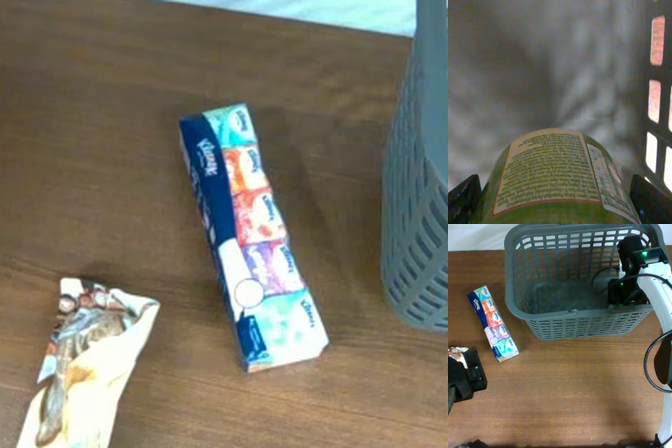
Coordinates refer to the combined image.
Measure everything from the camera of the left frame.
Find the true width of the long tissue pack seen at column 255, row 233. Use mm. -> 72
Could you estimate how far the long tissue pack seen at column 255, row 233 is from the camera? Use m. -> 0.511
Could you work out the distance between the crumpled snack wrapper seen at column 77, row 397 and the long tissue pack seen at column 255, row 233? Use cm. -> 21.1
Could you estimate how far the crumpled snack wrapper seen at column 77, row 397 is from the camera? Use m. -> 0.441
